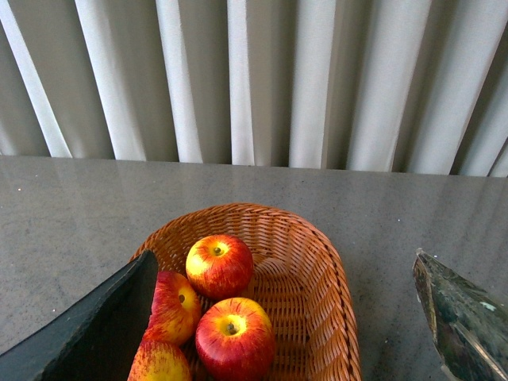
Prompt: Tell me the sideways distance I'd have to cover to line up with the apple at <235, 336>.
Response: 0.9 inches left

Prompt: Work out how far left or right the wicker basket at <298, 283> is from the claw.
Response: 1.9 inches right

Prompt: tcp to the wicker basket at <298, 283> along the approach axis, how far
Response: Approx. 8.0 inches

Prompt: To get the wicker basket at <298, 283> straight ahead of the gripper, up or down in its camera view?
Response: Down

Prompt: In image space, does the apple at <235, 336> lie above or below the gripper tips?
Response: Below

